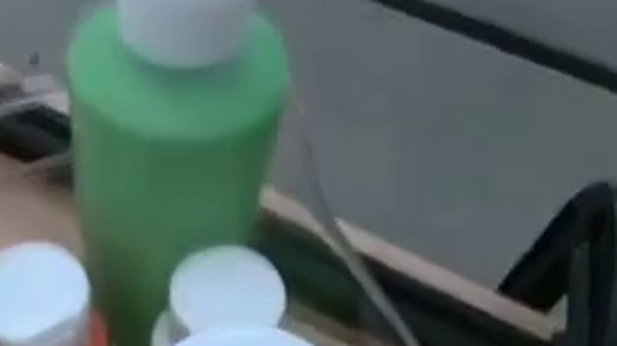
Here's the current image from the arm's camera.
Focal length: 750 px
The distance between the lens and the tall green bottle near (173, 101) is 154 millimetres.
Measured from the camera, the spot at (393, 30) is 1831 millimetres away.
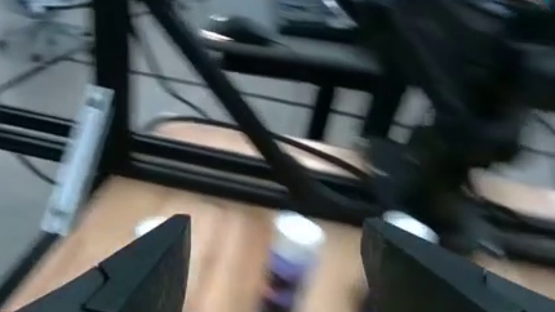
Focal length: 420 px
The distance between the lens and the spot at (513, 293) is 70 millimetres.
Measured from the camera, the bottle near (280, 275) is 302 millimetres away.
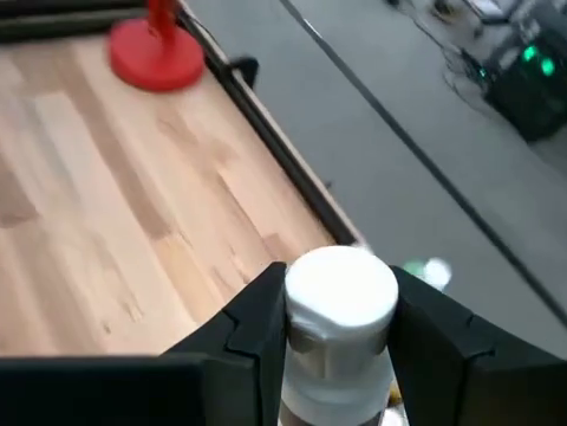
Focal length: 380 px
The distance between the lens and the small white-capped paint bottle near (338, 310) is 85 millimetres.
Measured from the camera, the spot at (300, 178) is 581 millimetres away.
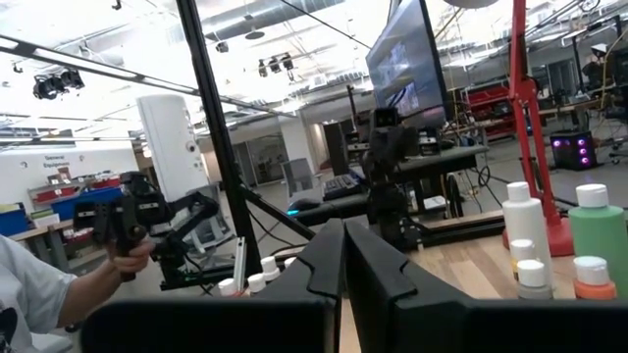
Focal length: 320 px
The distance between the lens and the spot at (495, 271) is 558 millimetres.
Measured from the camera, the spot at (145, 50) is 4187 millimetres away.
